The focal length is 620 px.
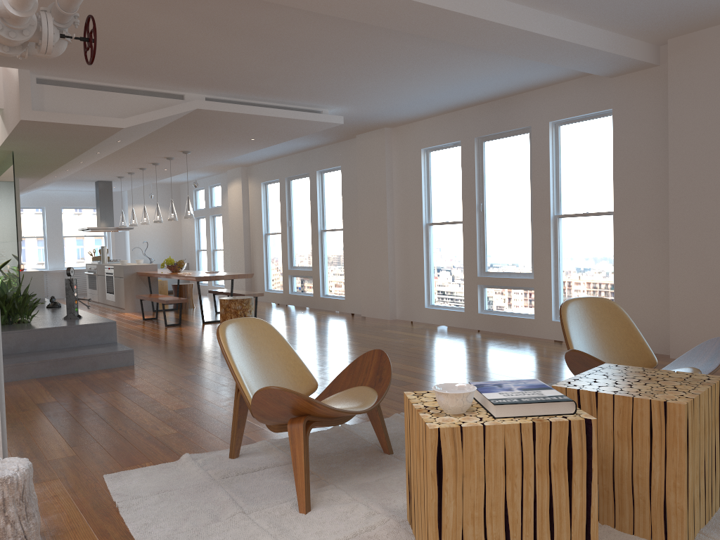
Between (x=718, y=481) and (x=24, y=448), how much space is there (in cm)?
349

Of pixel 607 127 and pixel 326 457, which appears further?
pixel 607 127

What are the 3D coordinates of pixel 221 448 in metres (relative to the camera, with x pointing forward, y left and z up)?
(3.43, 0.76, -0.98)

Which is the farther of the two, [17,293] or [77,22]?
[17,293]

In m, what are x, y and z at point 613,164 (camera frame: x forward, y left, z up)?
(6.05, -2.46, 1.03)

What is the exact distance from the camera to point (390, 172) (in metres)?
8.80

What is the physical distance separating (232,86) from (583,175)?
3.70m

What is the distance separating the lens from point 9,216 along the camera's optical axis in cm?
759

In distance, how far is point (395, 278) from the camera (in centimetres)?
888

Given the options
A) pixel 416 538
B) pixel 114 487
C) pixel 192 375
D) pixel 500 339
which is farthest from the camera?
pixel 500 339

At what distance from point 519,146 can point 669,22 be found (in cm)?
227

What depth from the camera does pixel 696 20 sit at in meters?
4.96

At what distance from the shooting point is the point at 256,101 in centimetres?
690

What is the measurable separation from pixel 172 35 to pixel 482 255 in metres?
4.39

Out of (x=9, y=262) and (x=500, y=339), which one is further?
(x=9, y=262)

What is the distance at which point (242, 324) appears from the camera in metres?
3.20

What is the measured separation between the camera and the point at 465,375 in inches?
201

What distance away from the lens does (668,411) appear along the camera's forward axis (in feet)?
7.16

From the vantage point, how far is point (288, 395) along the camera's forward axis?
8.32ft

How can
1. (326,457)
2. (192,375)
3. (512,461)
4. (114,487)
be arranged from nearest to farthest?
(512,461) < (114,487) < (326,457) < (192,375)

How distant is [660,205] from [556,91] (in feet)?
5.52

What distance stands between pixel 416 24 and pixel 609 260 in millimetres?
3221

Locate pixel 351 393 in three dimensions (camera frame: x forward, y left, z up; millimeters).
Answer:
(3077, 43, -609)
